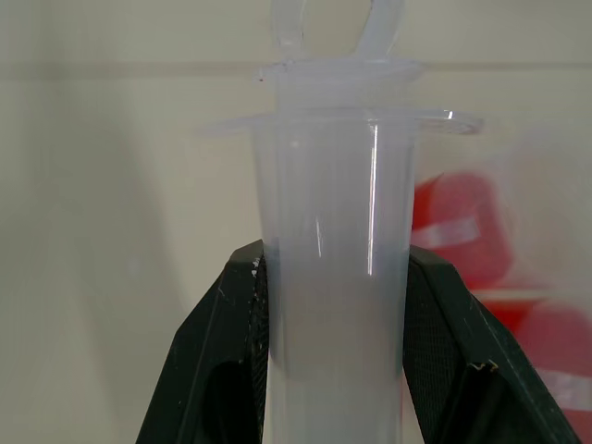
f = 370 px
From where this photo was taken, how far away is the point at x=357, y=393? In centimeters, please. 8.4 cm
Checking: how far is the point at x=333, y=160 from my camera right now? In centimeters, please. 7.4 cm
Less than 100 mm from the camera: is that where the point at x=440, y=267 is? yes
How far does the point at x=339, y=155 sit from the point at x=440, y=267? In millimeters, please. 32 mm
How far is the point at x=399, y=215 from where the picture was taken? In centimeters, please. 7.7 cm
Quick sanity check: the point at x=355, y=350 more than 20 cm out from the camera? no
